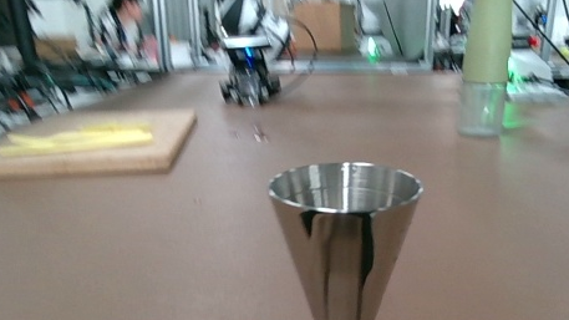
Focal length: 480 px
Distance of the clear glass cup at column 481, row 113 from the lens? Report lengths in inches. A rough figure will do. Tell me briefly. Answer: The clear glass cup at column 481, row 113 sits about 30 inches away.
